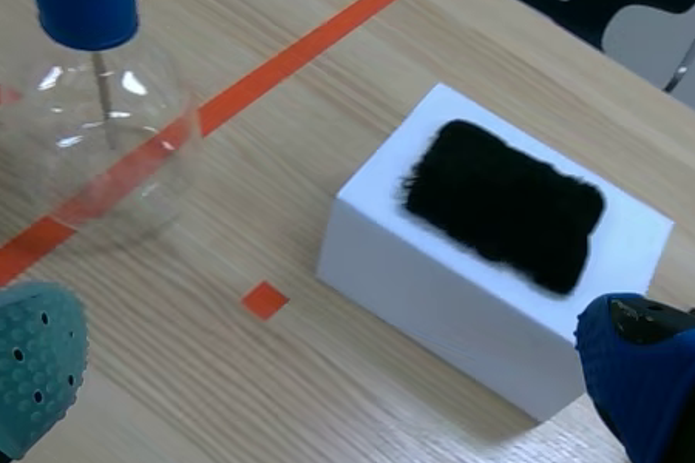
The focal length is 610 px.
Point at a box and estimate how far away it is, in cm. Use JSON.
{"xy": [494, 324], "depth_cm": 29.6}
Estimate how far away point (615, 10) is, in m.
0.958
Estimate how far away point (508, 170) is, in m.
0.312
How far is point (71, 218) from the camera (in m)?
0.314
